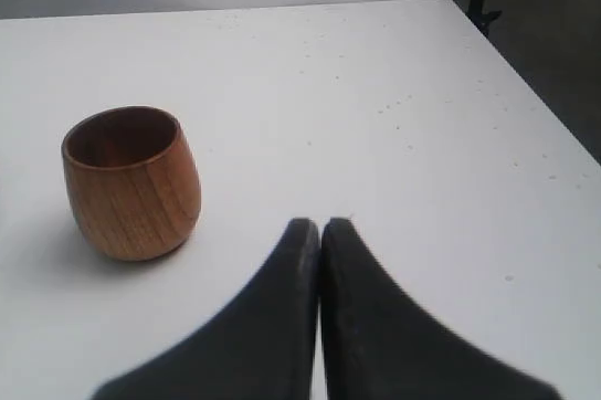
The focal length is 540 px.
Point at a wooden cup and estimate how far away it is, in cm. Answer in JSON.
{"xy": [132, 180], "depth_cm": 29.5}
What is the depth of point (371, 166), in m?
0.423
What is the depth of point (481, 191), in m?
0.397
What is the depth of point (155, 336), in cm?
29.9
